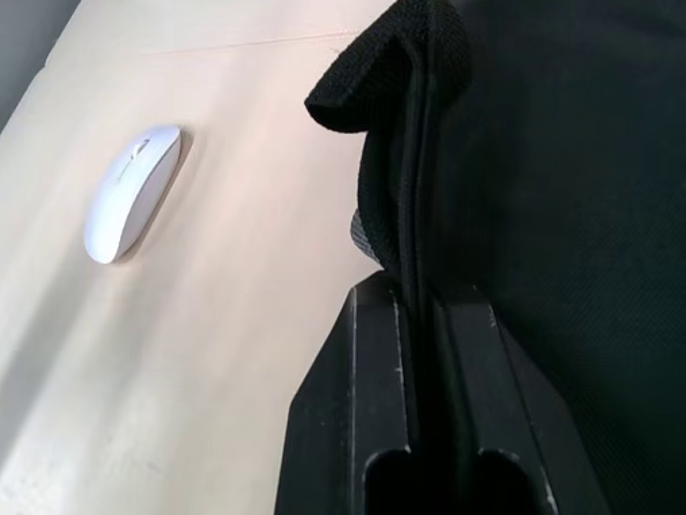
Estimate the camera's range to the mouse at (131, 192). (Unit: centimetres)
34.9 centimetres
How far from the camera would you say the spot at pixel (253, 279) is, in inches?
10.4 inches
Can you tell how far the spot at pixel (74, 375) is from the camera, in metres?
0.330 metres
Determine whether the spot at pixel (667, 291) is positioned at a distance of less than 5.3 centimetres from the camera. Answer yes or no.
no
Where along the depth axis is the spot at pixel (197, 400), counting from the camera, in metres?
0.255 metres
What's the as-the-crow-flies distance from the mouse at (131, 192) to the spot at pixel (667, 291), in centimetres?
32.6 centimetres
